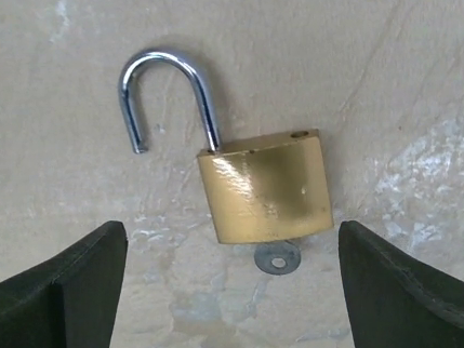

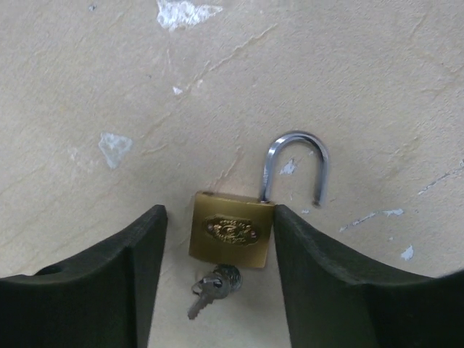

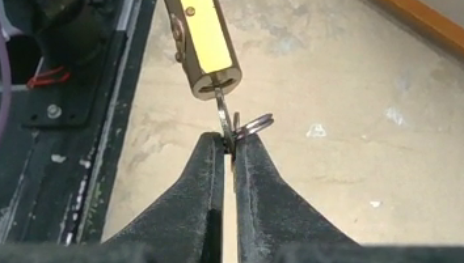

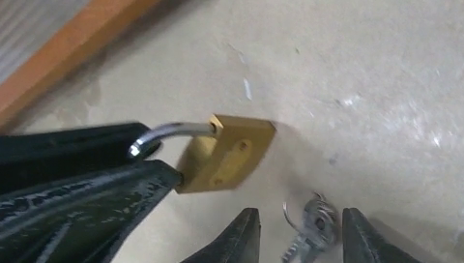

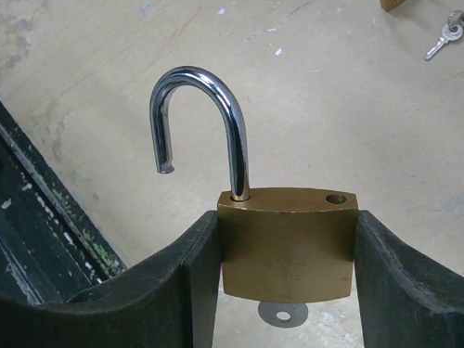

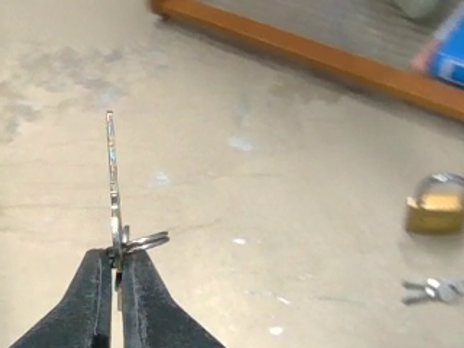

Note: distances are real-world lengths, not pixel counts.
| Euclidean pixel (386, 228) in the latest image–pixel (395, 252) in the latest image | 0.020 meters |
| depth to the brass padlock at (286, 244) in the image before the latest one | 0.134 meters |
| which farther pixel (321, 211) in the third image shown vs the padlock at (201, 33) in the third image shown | Pixel (321, 211) in the third image shown |
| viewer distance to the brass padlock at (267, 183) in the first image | 0.180 meters |
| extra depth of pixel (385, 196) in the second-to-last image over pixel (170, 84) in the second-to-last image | 0.152 meters |
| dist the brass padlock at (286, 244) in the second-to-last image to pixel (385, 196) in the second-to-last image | 0.182 meters |
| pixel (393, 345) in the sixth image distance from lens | 0.402 meters |
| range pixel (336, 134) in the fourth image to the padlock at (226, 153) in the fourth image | 0.042 meters |
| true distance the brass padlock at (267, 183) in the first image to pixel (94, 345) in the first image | 0.089 meters |
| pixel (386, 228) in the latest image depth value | 0.451 meters |
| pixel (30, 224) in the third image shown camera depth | 0.499 meters |
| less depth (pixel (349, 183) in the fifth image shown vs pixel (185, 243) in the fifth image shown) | Pixel (185, 243) in the fifth image shown |
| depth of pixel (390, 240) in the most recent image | 0.446 meters |
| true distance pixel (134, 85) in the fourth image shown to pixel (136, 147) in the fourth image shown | 0.104 meters |
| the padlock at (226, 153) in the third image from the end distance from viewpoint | 0.164 meters |
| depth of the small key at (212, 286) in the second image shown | 0.149 meters |
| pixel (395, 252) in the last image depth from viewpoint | 0.440 meters |
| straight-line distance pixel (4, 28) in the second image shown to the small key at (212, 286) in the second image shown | 0.161 meters |
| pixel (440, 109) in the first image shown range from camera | 0.178 meters |
